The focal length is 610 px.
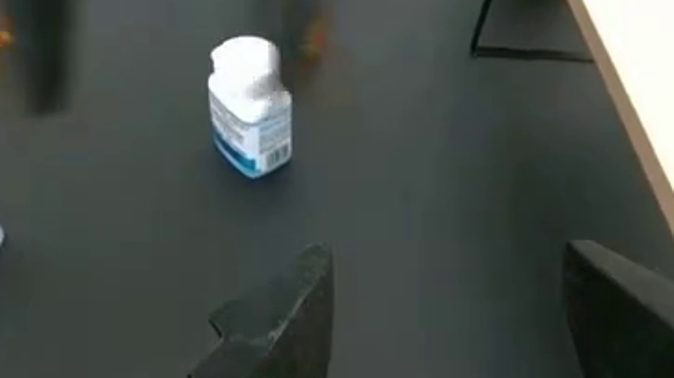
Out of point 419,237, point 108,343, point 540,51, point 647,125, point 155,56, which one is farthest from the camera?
point 540,51

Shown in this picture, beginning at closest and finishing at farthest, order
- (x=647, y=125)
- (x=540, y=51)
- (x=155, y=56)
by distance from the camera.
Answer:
(x=647, y=125), (x=155, y=56), (x=540, y=51)

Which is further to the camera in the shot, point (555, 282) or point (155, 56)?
point (155, 56)

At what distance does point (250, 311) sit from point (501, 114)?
42.1 cm

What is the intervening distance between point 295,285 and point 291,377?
0.042ft

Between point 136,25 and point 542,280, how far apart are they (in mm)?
369

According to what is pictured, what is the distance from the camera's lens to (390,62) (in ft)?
1.626

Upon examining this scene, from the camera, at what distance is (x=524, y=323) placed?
0.361 metres

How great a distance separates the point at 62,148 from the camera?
41.8 centimetres

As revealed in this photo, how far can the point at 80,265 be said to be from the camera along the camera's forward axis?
0.367 metres

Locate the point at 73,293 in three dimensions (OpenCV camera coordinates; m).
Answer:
(-0.147, 0.058, 0.356)

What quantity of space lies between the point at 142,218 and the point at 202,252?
46mm

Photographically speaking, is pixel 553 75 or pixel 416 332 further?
pixel 553 75

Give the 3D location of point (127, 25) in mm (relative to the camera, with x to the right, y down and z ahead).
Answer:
(-168, -133, 497)

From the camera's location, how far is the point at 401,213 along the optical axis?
1.329 ft

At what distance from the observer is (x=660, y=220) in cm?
41.5

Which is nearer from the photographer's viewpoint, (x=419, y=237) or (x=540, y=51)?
(x=419, y=237)

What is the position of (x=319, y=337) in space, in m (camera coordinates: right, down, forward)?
(-0.002, 0.022, 0.092)

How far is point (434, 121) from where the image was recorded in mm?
458

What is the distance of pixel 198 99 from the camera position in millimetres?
453

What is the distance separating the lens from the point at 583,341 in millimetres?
94

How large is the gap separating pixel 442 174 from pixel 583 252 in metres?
0.335

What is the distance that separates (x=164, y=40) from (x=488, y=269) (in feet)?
1.011
